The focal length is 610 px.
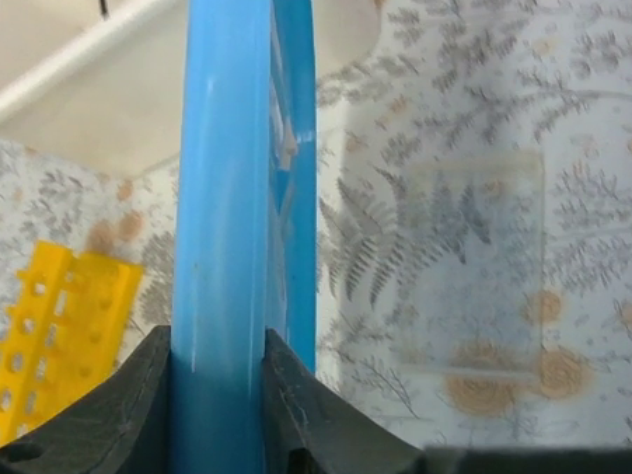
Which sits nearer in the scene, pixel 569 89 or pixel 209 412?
pixel 209 412

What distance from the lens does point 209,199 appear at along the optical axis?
12.1cm

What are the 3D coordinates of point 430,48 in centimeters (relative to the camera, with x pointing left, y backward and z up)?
(-8.0, -45.9, 13.5)

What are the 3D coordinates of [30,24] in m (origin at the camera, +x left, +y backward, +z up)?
(0.269, -0.545, 0.202)

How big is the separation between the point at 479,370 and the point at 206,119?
1.009 ft

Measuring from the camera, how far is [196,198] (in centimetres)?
12.1

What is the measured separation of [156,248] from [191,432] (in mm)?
437

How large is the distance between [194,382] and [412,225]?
0.331 metres

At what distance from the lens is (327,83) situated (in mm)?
491

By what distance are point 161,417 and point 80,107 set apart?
14.72 inches

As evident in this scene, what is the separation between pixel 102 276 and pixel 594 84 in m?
0.391

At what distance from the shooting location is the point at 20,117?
1.355 feet

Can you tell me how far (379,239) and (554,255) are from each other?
0.111 meters

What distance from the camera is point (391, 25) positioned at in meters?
0.479

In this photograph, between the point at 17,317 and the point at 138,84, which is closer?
the point at 138,84

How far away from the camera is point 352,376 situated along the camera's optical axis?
0.421 metres

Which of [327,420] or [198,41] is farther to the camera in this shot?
[198,41]

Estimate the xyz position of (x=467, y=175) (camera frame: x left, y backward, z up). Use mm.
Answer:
(-97, -422, 40)

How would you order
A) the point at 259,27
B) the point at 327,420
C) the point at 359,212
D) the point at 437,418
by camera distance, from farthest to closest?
the point at 359,212 → the point at 437,418 → the point at 259,27 → the point at 327,420

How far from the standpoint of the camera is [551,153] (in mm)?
403

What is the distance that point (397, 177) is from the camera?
44.5 centimetres

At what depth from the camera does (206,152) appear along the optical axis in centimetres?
12.3

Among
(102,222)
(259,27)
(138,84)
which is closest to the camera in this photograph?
(259,27)
